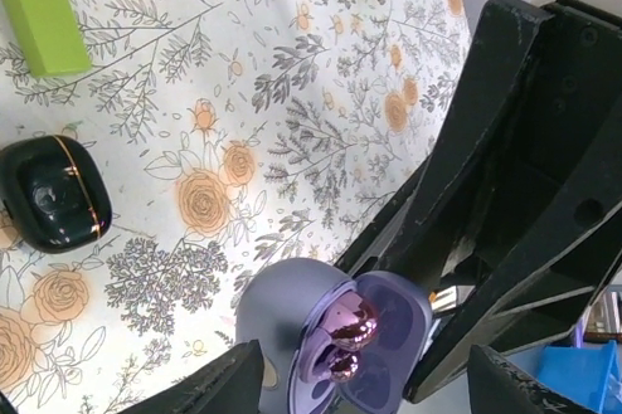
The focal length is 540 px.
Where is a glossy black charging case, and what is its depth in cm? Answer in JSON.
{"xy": [47, 175], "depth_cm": 24.3}
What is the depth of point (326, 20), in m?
0.446
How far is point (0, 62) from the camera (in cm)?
24.8
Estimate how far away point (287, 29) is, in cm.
40.8
